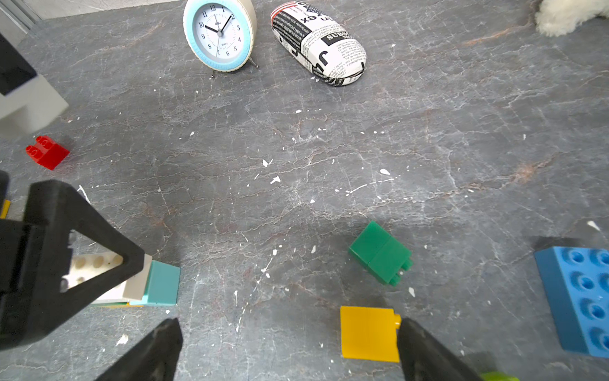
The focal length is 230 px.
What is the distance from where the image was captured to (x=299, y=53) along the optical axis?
0.968 ft

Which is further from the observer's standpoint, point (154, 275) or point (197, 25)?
point (197, 25)

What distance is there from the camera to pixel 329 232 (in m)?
0.219

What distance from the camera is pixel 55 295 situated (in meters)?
0.098

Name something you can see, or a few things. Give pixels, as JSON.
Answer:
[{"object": "plush dog", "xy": [579, 6]}]

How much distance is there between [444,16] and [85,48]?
0.588 m

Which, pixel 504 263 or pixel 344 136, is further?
pixel 344 136

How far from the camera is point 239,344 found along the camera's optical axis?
18.8 centimetres

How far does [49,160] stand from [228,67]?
0.852ft

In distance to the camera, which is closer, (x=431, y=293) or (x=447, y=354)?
(x=447, y=354)

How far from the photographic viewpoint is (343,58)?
0.263m

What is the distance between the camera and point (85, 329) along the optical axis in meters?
0.205

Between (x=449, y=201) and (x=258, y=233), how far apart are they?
179 millimetres

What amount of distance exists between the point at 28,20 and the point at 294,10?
661mm

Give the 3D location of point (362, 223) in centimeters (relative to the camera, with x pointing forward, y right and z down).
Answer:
(21.9, 5.3, 2.8)

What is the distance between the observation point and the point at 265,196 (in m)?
0.241

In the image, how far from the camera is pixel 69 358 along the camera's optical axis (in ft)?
0.643

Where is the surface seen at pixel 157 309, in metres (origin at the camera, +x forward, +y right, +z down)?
(0.206, -0.136, 0.103)
